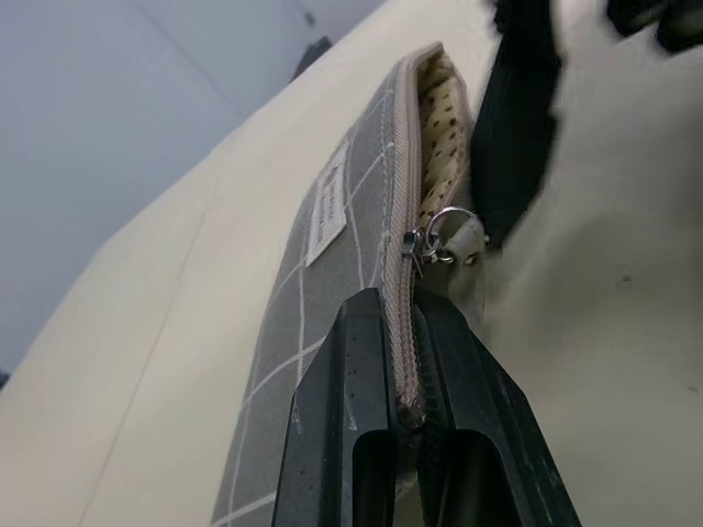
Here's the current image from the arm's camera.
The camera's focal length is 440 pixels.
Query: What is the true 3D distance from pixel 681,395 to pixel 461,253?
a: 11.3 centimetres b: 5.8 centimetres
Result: b
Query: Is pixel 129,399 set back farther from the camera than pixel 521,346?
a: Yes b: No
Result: a
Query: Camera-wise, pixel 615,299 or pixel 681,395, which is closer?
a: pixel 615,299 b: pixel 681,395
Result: b
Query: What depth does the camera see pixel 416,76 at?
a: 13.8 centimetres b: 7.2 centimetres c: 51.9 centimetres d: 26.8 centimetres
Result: a
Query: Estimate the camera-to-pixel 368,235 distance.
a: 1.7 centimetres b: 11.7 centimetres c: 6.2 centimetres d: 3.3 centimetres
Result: b
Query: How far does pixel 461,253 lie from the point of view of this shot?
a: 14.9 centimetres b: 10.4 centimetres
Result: b
